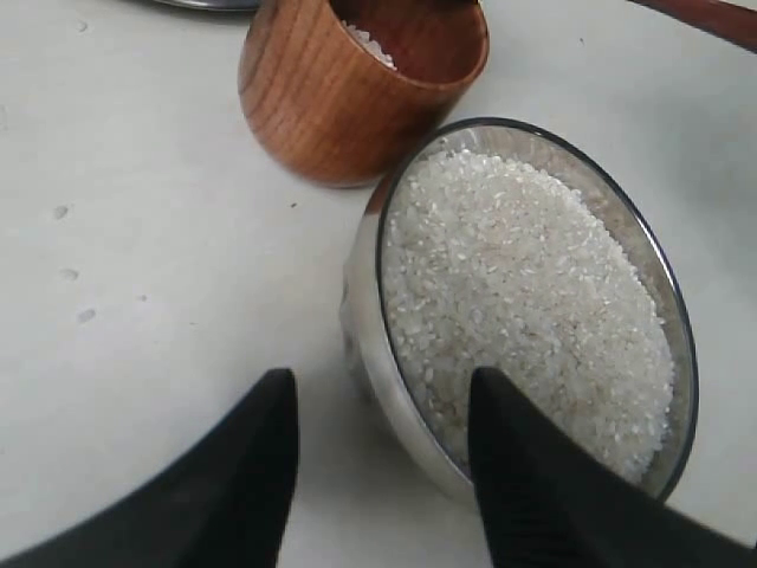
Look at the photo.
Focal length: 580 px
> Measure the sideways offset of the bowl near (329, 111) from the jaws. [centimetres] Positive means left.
1.7
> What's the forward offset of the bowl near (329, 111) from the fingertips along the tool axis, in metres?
0.088
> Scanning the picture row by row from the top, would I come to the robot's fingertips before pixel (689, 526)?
yes
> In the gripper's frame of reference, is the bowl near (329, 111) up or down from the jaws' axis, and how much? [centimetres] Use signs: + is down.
-5.0
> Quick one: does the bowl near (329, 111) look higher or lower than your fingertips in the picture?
higher
